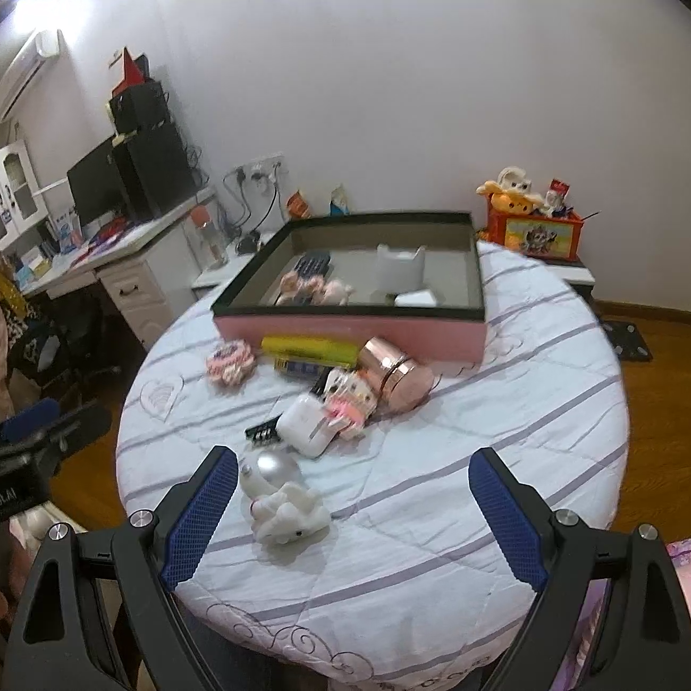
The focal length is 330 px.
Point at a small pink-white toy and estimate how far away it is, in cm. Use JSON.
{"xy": [231, 363], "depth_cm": 31.3}
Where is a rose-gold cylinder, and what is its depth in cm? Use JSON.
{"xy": [403, 382], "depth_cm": 24.6}
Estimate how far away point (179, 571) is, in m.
0.062
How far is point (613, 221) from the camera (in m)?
0.961
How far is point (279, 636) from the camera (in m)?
0.154
